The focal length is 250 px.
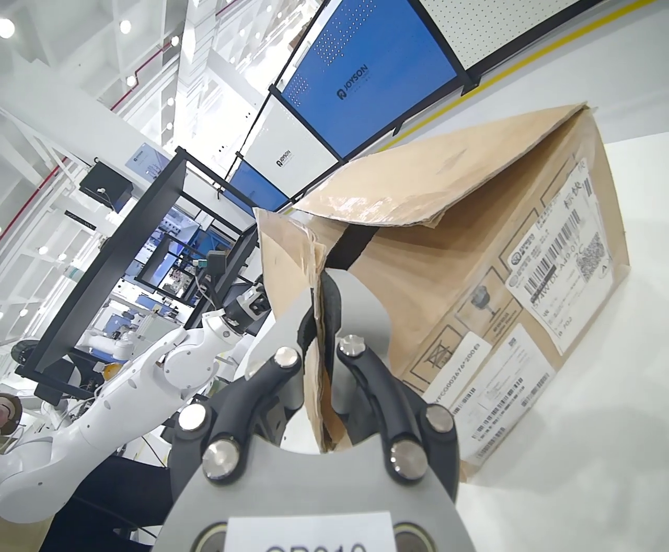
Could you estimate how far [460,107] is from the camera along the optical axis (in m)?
1.833

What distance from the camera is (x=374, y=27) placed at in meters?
1.721

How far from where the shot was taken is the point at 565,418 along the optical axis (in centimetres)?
18.4

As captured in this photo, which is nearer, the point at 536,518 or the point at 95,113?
the point at 536,518

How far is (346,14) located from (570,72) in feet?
4.951

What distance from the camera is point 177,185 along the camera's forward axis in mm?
937

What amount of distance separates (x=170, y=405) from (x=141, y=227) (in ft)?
2.236

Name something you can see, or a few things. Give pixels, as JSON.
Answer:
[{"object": "box", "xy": [497, 250]}]

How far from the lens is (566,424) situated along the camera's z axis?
7.15 inches

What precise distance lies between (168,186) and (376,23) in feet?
6.492

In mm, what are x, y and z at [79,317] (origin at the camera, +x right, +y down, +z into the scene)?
(-750, 123, 751)

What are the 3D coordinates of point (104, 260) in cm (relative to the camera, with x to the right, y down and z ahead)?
(-62.3, -4.8, 70.1)

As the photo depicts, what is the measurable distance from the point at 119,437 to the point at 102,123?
4.223 metres

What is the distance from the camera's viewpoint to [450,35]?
1622mm

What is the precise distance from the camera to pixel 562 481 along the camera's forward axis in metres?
0.167

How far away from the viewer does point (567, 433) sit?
0.586 feet

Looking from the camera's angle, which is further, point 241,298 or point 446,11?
point 446,11

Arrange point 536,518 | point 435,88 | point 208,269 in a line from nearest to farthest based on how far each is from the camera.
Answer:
1. point 536,518
2. point 208,269
3. point 435,88
